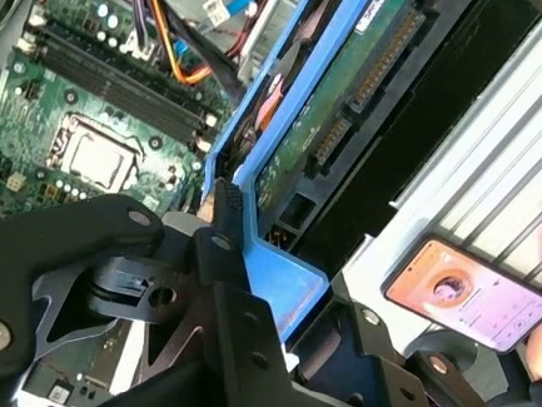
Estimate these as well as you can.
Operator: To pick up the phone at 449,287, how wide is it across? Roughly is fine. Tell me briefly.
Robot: Something like 7 centimeters.
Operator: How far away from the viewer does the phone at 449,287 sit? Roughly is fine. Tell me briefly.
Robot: 47 centimeters or so.
